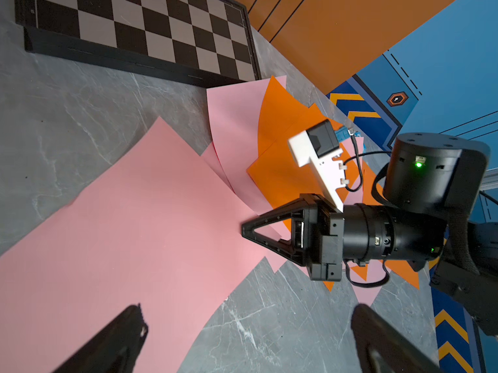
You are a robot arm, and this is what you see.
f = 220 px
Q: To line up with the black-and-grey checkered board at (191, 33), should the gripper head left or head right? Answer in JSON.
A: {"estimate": "left"}
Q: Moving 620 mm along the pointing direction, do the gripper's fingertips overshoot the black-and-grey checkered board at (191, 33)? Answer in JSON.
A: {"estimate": true}
